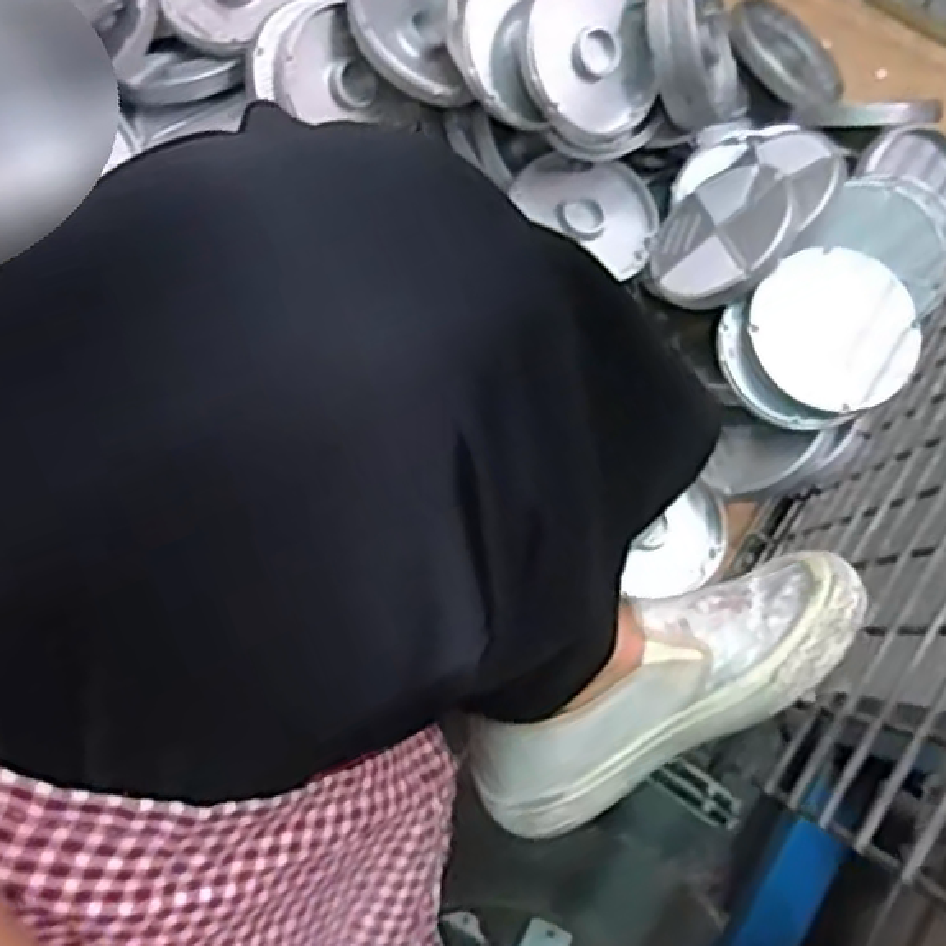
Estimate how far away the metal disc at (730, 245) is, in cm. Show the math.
Opposite edges: (649, 292), (789, 185)
Actual span ≈ 15.6 cm
Span in pixels = √((789 - 649)² + (292 - 185)²) = 176 px
Focal length ≈ 1010 px
Distance = focal length × actual span / span in pixels = 1010 × 15.6 / 176 = 89.5 cm
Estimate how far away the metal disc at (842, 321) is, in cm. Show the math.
Opposite edges: (747, 322), (916, 322)
Actual span ≈ 14.2 cm
Span in pixels = 916 - 747 = 169 px
Distance = focal length × actual span / span in pixels = 1010 × 14.2 / 169 = 84.9 cm
